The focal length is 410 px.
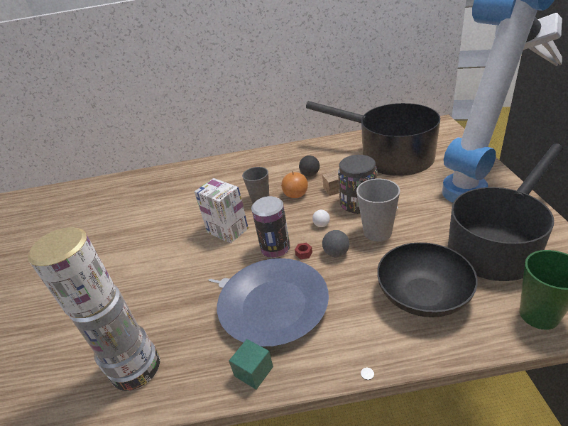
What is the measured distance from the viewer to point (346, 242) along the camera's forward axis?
0.83 metres

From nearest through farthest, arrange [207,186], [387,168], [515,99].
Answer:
[207,186], [387,168], [515,99]

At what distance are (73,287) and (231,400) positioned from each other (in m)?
0.29

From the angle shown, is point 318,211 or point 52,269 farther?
point 318,211

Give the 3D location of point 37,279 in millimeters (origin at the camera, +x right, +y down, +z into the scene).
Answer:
(-559, 151, 930)

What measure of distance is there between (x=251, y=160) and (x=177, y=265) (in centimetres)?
45.2

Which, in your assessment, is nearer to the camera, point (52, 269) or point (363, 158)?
point (52, 269)

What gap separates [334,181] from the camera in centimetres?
101.7

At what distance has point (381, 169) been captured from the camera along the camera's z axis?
1079 millimetres

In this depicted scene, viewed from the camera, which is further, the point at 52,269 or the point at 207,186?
the point at 207,186

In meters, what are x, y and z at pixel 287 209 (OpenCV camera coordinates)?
(0.008, -0.010, 1.018)

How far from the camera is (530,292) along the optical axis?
0.64 meters

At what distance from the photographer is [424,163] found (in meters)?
1.06

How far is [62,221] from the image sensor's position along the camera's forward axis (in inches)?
43.55

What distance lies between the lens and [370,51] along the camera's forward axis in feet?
3.80

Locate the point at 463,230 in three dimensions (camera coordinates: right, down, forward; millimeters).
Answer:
(326, 31, 741)

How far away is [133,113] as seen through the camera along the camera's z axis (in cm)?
118.4

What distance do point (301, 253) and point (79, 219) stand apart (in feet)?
2.11

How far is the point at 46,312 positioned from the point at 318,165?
0.72 metres

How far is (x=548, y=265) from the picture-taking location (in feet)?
2.18

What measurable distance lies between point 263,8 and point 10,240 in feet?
2.93

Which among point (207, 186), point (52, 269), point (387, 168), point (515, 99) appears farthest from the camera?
point (515, 99)

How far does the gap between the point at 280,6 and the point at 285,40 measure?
3.36 inches
